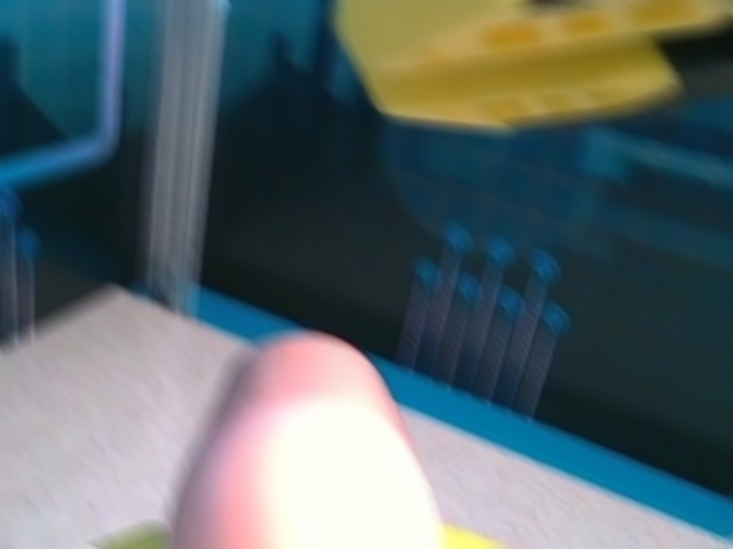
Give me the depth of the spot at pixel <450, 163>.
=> 68.2 centimeters.
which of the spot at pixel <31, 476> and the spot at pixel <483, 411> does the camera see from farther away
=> The spot at pixel <483, 411>.
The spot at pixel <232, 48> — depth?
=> 73.1 centimeters.
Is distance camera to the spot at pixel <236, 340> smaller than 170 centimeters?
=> Yes.
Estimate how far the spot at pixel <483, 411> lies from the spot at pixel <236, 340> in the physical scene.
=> 22.1 centimeters.
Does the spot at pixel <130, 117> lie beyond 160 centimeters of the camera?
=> No.
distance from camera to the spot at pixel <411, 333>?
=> 74.8 centimeters.
